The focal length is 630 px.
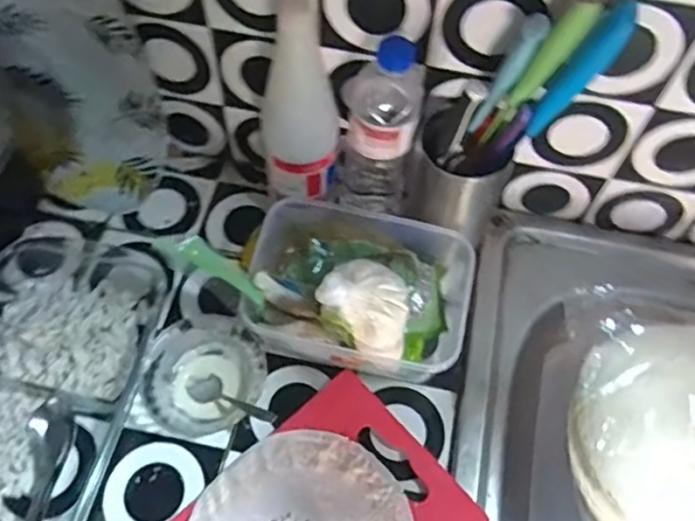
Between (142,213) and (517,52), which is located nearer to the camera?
(517,52)

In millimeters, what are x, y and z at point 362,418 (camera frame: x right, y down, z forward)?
(14, 147, 585)

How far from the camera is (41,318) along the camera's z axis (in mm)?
599

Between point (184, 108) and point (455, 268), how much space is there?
1.119 ft

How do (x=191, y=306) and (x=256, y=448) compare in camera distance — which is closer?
(x=256, y=448)

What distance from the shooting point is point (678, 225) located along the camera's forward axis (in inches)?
26.07

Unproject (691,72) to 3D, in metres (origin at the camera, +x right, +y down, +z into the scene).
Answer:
(0.278, -0.151, 0.507)

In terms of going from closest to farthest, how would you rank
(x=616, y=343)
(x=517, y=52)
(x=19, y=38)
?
(x=517, y=52)
(x=616, y=343)
(x=19, y=38)

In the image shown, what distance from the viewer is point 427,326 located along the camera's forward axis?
59.8cm

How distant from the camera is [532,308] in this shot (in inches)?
25.50

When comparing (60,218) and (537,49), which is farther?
(60,218)

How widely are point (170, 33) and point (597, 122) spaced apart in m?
0.408

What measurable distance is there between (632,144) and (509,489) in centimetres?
36.7

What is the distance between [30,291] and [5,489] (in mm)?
193

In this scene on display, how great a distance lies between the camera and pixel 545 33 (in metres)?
0.479

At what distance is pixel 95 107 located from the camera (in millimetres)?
702

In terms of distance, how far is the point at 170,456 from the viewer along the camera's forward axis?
1.867 ft

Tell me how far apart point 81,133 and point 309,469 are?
46.9 cm

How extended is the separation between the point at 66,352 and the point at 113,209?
0.185m

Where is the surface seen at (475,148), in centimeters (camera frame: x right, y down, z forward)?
(11.5, -10.1, 56.7)

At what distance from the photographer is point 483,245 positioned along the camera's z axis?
2.199 ft

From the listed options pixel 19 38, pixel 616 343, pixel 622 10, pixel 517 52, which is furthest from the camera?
pixel 19 38

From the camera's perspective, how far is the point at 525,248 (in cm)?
67.7
